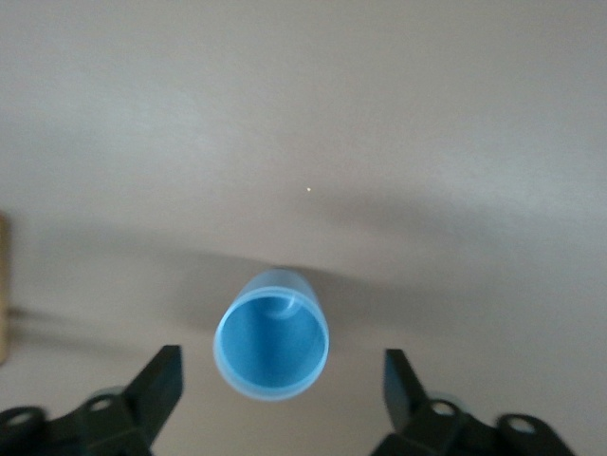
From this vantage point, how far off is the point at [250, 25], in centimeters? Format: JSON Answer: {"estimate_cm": 31.4}
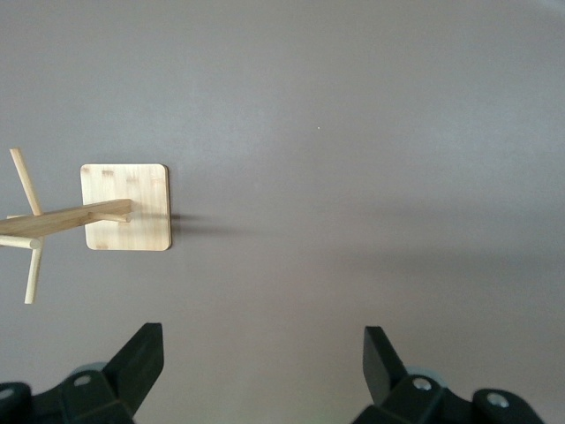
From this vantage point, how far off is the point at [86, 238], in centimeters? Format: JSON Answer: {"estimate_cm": 63.6}
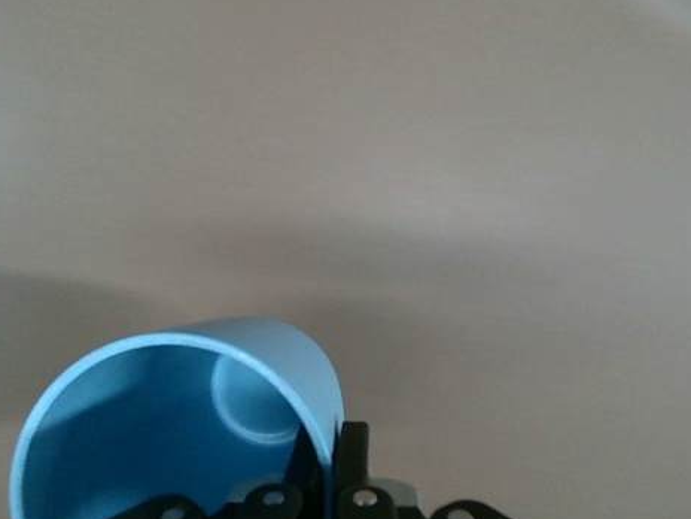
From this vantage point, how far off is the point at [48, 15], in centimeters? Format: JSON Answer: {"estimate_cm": 27.9}
